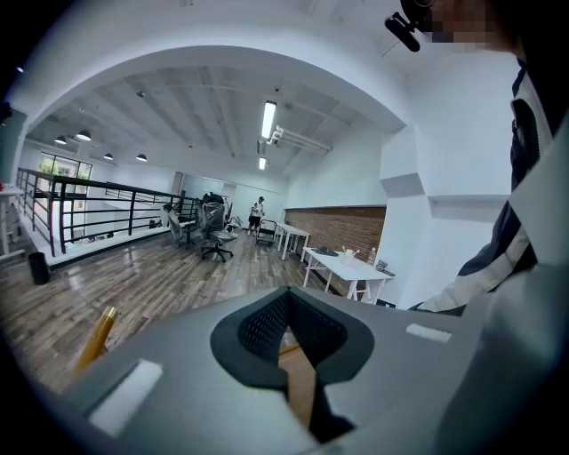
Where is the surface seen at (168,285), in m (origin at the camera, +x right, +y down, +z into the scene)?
(-1.350, 0.722, 1.163)

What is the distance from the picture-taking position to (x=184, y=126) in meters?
3.333

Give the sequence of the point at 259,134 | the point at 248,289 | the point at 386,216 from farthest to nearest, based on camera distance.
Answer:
the point at 259,134, the point at 248,289, the point at 386,216

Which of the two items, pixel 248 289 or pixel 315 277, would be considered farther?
pixel 315 277

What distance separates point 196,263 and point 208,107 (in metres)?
3.756

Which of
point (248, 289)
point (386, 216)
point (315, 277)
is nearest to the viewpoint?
point (386, 216)

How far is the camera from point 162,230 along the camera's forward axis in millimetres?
2669

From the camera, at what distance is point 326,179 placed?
268.3 centimetres

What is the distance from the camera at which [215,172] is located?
473.0 centimetres

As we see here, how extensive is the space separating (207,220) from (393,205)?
9.146 feet

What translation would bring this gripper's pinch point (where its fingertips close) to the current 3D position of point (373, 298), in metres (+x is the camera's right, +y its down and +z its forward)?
(0.801, 0.642, 0.903)

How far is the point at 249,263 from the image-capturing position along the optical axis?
251.7 centimetres

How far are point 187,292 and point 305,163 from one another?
4.450m

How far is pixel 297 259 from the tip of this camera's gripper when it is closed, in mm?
3478

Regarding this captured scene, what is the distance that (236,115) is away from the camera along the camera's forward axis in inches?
110.85

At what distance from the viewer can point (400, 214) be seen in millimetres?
1012

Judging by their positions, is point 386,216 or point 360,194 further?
point 360,194

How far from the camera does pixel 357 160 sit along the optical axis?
1.806m

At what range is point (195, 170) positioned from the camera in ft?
14.550

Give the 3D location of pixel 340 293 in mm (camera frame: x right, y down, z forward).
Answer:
(819, 1059, 1786)

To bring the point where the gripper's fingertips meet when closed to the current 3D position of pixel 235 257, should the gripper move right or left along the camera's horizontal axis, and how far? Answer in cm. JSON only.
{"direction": "left", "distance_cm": 106.8}

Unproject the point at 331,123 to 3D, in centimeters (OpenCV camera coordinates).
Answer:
(91.9, -204.6, 229.0)

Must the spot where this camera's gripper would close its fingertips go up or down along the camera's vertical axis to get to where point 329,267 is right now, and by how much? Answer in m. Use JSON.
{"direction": "down", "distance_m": 0.290}

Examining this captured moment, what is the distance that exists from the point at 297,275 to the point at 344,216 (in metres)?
1.384

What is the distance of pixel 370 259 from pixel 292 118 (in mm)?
3139

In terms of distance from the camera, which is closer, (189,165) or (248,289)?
(248,289)

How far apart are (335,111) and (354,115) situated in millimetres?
350
